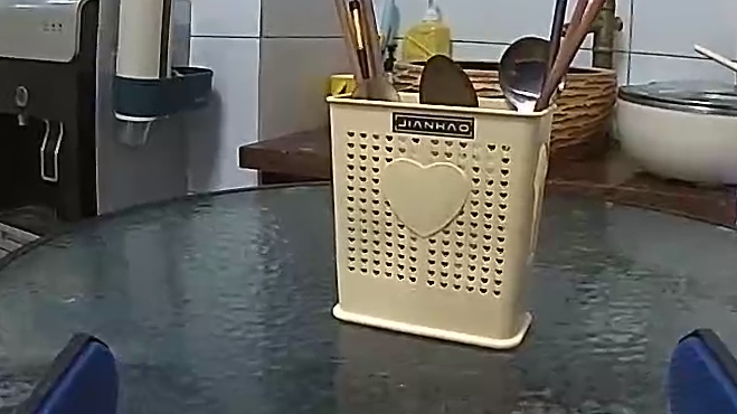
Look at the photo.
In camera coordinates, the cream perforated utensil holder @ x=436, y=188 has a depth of 430 mm.
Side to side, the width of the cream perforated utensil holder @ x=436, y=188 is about 134 mm.
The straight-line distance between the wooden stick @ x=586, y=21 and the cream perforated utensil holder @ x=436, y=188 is 144 mm.
